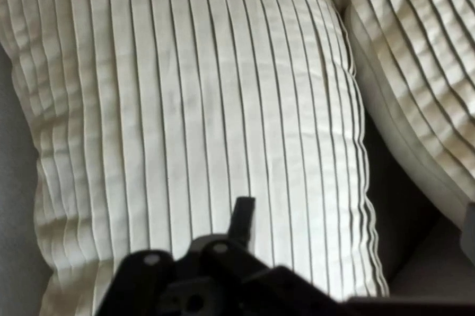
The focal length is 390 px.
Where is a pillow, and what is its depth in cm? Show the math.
Pixel: (185, 88)
Edges: (38, 174), (362, 130)
Size in pixels = √((362 − 38)² + (174 − 130)²) = 327 px
Physical size ≈ 24.3 cm
Depth = focal length × physical size / size in pixels = 390 × 24.3 / 327 = 29.0 cm
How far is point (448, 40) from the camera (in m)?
0.316
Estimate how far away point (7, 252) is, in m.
0.323
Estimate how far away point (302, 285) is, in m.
0.092
